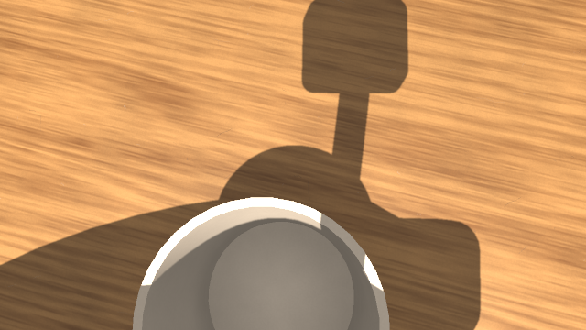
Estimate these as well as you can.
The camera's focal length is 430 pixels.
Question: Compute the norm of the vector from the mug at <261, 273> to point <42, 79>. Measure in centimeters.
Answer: 17.0 cm

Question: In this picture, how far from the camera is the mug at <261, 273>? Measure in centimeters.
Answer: 21.8 cm from the camera.

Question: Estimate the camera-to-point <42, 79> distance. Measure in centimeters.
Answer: I'd say 24.9 cm.

